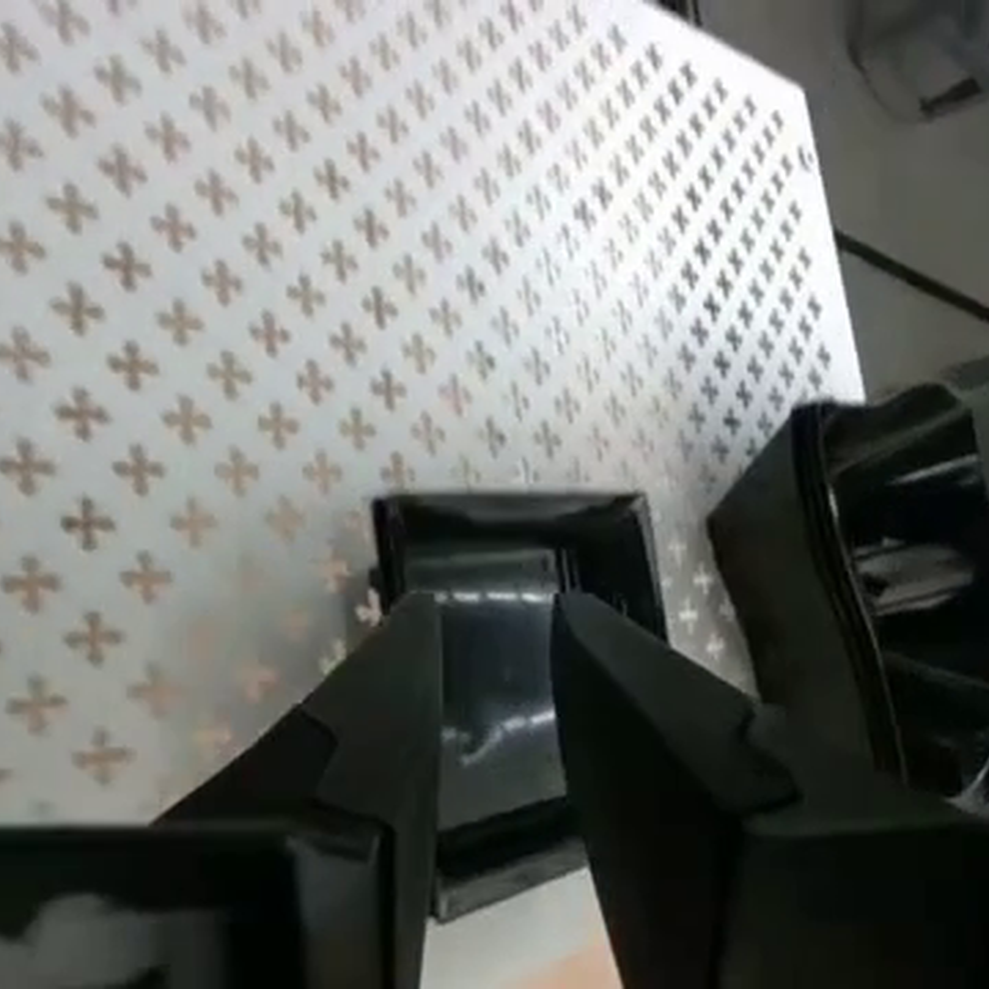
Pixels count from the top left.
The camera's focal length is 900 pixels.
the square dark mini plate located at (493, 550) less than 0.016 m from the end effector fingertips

no

